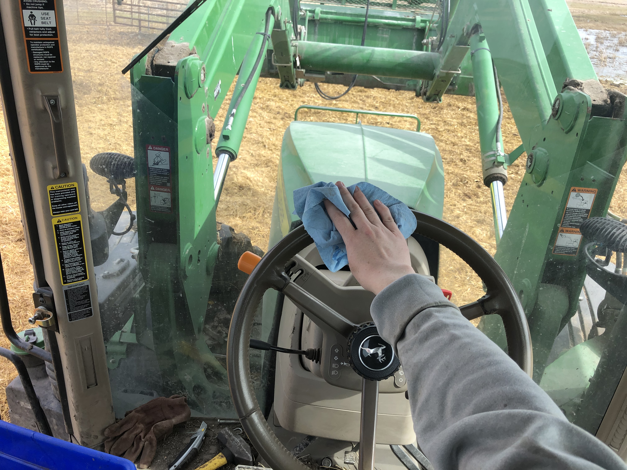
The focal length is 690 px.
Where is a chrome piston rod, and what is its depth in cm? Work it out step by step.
Location: (498, 208)
Endpoints: (496, 180), (500, 240)
Span in the image = √((500 − 496)² + (240 − 180)²) = 60 px
Actual span ≈ 25.9 cm
Depth = focal length × actual span / span in the image = 690 × 25.9 / 60 = 297.9 cm
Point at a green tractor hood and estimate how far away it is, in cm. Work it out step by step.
Location: (357, 165)
Endpoints: (279, 166), (441, 163)
Span in the image = √((441 − 279)² + (166 − 163)²) = 162 px
Actual span ≈ 66.8 cm
Depth = focal length × actual span / span in the image = 690 × 66.8 / 162 = 284.5 cm
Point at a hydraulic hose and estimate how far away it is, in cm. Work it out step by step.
Location: (254, 67)
Endpoints: (229, 129), (272, 6)
Span in the image = √((272 − 229)² + (129 − 6)²) = 130 px
Actual span ≈ 62.2 cm
Depth = focal length × actual span / span in the image = 690 × 62.2 / 130 = 330.1 cm
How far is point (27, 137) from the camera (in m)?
2.083
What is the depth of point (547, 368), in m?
2.683
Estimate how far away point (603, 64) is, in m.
2.419
